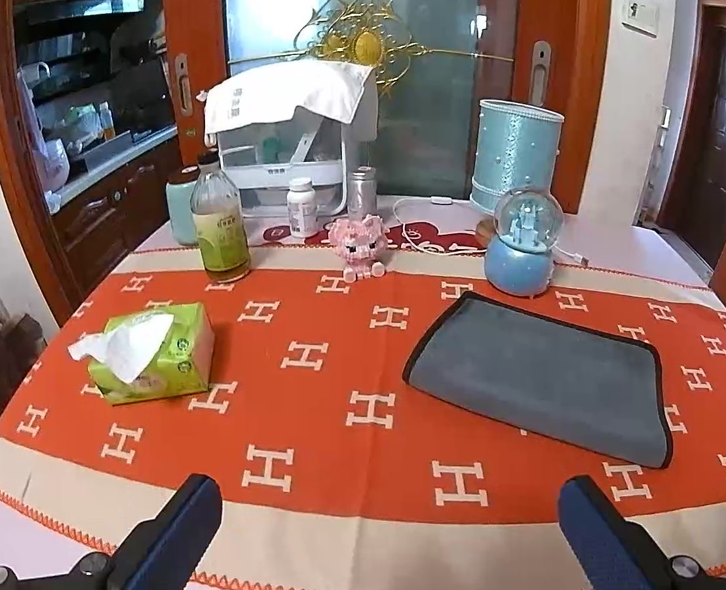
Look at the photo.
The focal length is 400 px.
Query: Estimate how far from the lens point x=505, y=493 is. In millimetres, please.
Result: 303 mm
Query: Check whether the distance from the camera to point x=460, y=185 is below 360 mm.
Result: No
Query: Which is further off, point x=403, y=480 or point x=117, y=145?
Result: Point x=117, y=145
